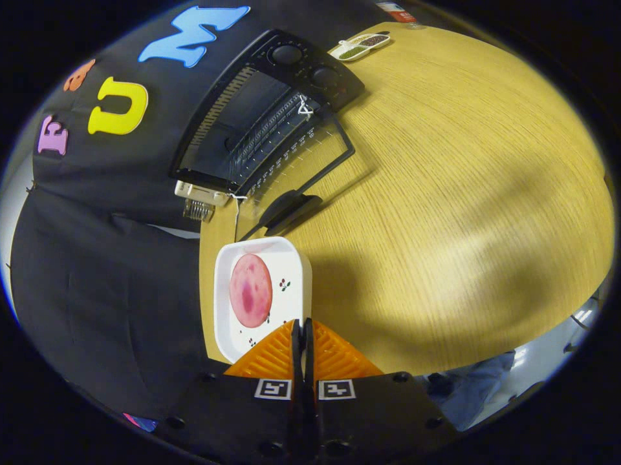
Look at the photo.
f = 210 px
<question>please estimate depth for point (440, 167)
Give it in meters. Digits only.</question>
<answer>0.166</answer>
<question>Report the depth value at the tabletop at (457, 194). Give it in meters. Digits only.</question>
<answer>0.152</answer>
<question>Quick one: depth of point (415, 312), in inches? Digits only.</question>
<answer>6.3</answer>
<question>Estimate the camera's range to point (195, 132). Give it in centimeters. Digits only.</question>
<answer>25.0</answer>
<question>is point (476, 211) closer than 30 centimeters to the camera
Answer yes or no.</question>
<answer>yes</answer>
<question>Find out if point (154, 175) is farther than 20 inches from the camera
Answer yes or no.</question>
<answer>yes</answer>
